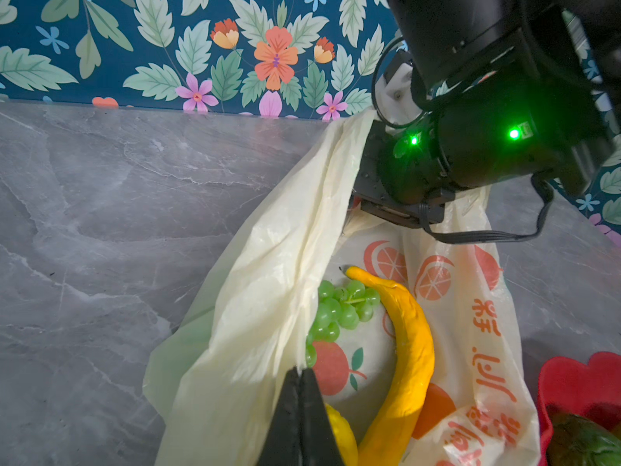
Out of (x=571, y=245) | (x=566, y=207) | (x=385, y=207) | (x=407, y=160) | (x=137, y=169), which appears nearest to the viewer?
(x=407, y=160)

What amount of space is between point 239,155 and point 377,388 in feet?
1.022

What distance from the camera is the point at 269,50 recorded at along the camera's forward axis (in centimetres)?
40.7

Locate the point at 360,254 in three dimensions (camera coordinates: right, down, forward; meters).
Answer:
(0.058, 0.024, 0.307)

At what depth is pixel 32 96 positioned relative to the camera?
13.78 inches

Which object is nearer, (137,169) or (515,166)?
(515,166)

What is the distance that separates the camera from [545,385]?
0.739 feet

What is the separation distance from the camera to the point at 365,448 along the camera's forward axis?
0.180 meters

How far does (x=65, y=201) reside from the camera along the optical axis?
0.846ft

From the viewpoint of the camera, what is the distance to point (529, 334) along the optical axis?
31.3 centimetres

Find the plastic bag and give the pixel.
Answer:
[259,302]

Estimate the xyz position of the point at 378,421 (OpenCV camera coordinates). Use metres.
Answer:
(0.051, 0.133, 0.197)

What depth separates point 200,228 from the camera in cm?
28.0

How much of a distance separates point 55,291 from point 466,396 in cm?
33.8

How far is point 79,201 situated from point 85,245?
0.182 feet

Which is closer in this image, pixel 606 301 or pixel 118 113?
pixel 118 113

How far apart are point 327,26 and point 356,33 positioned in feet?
0.171

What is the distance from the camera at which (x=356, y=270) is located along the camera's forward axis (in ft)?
0.904
